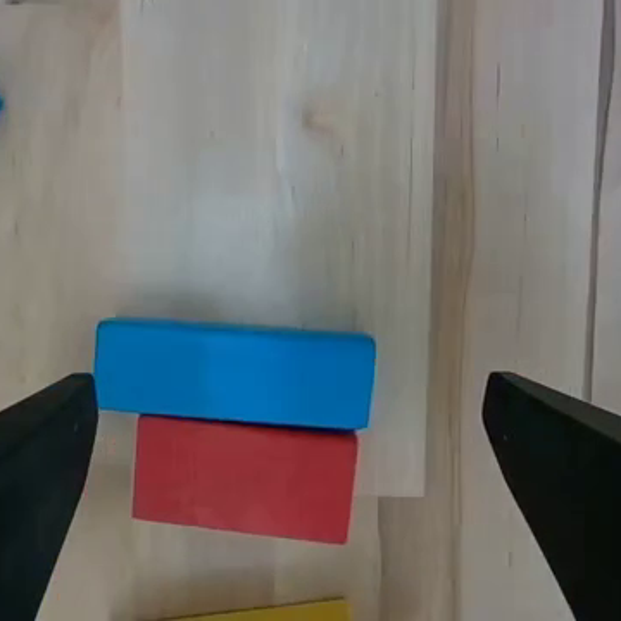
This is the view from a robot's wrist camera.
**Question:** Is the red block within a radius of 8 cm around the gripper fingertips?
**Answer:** yep

